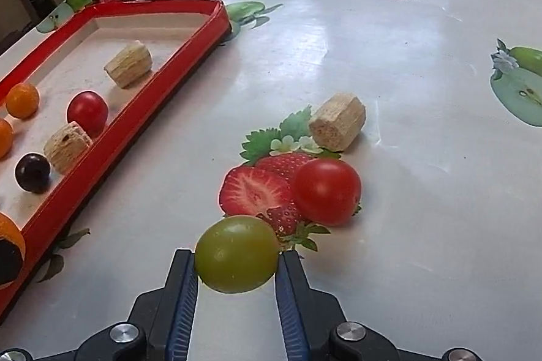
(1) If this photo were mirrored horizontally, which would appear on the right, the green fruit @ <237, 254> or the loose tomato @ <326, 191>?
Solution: the green fruit
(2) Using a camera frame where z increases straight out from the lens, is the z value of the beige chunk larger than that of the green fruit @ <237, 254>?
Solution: yes
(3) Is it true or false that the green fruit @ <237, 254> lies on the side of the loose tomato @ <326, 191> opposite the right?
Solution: true
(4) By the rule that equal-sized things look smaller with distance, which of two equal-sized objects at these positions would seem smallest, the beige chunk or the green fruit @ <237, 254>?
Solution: the beige chunk
